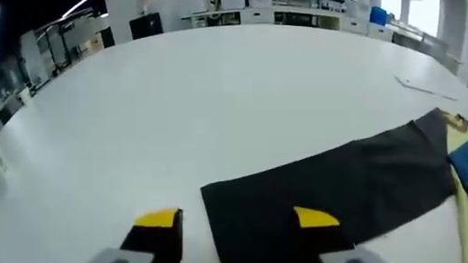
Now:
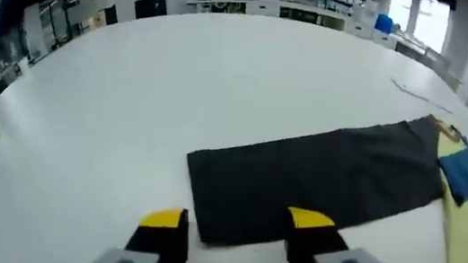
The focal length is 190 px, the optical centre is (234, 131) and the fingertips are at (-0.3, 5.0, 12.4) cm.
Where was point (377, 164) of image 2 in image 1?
[388, 174]
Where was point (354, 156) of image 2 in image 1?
[365, 167]
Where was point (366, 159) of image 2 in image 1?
[378, 170]
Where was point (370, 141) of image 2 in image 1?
[381, 150]
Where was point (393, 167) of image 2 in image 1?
[404, 174]
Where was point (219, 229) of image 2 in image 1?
[235, 252]
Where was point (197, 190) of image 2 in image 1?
[213, 221]
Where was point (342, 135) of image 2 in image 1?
[353, 146]
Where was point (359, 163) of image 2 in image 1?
[371, 174]
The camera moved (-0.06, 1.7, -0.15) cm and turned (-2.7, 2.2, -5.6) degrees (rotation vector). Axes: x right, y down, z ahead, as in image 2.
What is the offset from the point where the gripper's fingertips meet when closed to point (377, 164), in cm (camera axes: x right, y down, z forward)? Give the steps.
Match in image 1: (388, 174)
Lens distortion: too large to triangulate
Estimated depth ≈ 15.1 cm
Right of the camera ≈ 14.6 cm
Down from the camera ≈ 3.4 cm
Offset = (right, down, depth) - fingertips = (14.6, 3.4, 15.1) - (-0.3, 5.0, 12.4) = (14.9, -1.6, 2.7) cm
Would the fingertips close on that exact spot? no
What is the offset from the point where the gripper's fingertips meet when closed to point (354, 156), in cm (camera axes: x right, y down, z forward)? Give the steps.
Match in image 1: (365, 167)
Lens distortion: too large to triangulate
Estimated depth ≈ 16.4 cm
Right of the camera ≈ 12.2 cm
Down from the camera ≈ 2.5 cm
Offset = (right, down, depth) - fingertips = (12.2, 2.5, 16.4) - (-0.3, 5.0, 12.4) = (12.5, -2.5, 4.0) cm
Would the fingertips close on that exact spot? no
